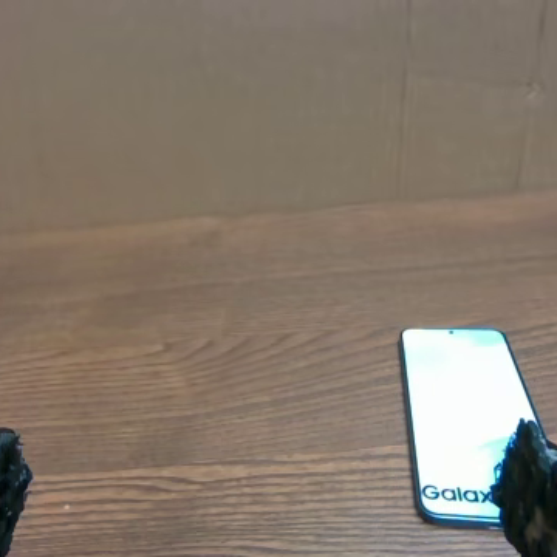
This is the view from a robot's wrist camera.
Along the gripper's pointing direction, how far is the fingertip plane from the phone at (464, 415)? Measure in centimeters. 16.3cm more.
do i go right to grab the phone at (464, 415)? yes
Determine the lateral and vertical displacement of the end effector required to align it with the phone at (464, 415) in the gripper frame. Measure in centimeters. Shift 11.6cm to the right and 13.3cm down.
